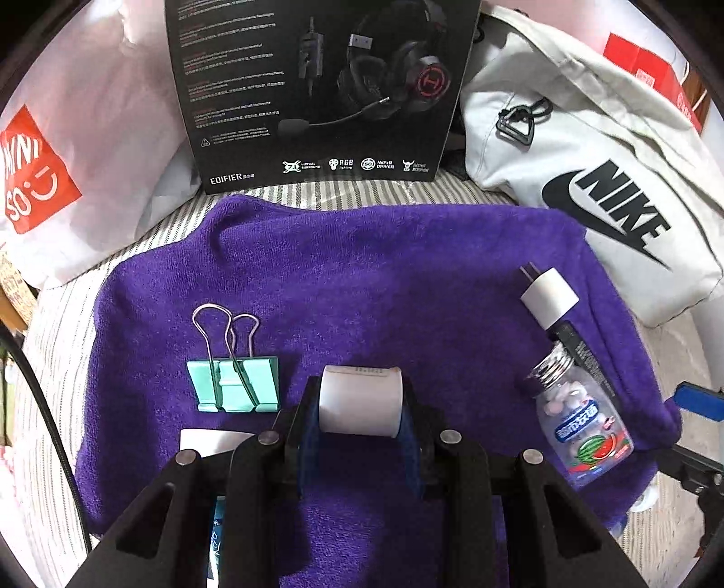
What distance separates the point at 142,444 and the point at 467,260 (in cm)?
21.7

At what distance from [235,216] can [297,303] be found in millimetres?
61

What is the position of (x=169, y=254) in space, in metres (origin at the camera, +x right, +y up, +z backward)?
(-0.101, 0.032, -0.122)

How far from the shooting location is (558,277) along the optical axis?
143mm

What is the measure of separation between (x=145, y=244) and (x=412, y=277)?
0.686 ft

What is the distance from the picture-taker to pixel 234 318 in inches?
5.52

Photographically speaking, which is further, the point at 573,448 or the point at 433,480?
the point at 573,448

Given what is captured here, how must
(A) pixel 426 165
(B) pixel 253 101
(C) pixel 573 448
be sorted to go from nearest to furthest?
(C) pixel 573 448 < (B) pixel 253 101 < (A) pixel 426 165

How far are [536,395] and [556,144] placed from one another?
0.189 meters

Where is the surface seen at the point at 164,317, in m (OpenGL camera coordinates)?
(-0.106, -0.002, -0.126)

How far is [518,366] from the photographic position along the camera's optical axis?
138mm

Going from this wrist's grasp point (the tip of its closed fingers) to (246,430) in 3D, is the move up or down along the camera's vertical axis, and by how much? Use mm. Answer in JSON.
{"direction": "down", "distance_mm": 19}

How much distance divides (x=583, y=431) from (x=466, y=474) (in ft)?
0.296

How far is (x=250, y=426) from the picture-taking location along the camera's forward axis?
11.5 cm

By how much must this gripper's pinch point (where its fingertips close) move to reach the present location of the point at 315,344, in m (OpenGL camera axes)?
(-0.021, 0.019, -0.007)

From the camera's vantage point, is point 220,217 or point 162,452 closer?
point 162,452

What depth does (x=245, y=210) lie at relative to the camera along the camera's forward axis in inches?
5.51

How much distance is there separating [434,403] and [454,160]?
0.800ft

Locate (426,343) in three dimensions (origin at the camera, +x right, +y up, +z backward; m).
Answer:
(0.036, -0.016, -0.142)

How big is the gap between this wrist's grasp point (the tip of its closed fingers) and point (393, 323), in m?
0.039

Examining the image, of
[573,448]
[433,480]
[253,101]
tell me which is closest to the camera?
[433,480]

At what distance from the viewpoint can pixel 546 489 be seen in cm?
5.0

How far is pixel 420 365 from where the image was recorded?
136 mm

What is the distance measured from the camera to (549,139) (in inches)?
5.83

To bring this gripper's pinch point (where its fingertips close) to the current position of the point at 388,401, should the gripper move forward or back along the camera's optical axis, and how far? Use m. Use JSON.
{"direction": "back", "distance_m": 0.033}

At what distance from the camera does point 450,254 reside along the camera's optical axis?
166 mm

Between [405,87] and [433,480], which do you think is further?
[405,87]
